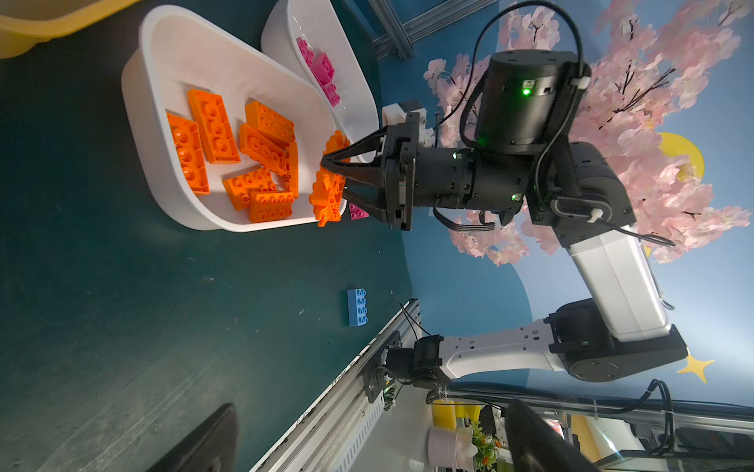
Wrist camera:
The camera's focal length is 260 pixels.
Q: If the blue brick located at x=357, y=294 were nudged slightly to the left from the camera's view, would the blue brick located at x=357, y=294 and the orange lego located at x=208, y=109 end up closer together or further apart?
A: Closer together.
Q: Suppose the image is mirrored top-to-bottom; is the blue brick located at x=357, y=294 then positioned higher in it than the orange lego located at x=208, y=109?
A: Yes.
Q: In standard pixel coordinates, does the orange lego located at x=208, y=109 have a smaller x-coordinate than the blue brick located at x=357, y=294?
A: Yes.
